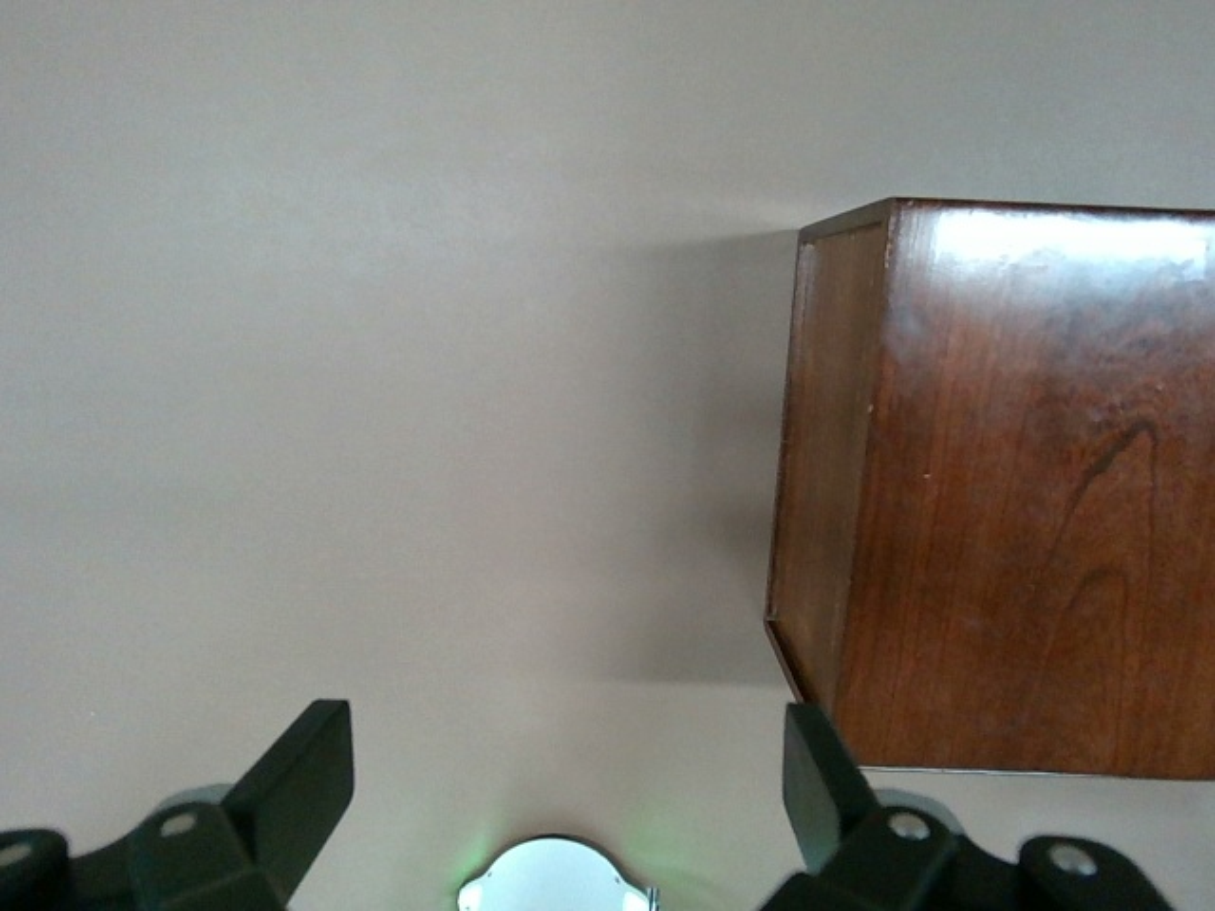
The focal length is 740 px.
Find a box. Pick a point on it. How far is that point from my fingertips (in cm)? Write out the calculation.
Where the fingertips would meet: at (567, 741), depth ~ 16.4 cm
Box: at (1007, 484), depth ~ 42.3 cm
Forward = object depth - fingertip depth = 42.3 - 16.4 = 25.9 cm
Right of the fingertips ~ 23.8 cm
Down from the fingertips ~ -5.0 cm
Total distance = sqrt(forward**2 + right**2 + down**2) = sqrt(25.9**2 + 23.8**2 + (-5.0)**2) = 35.5 cm
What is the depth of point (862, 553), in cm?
43.5
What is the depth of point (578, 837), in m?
0.722
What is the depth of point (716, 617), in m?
0.669
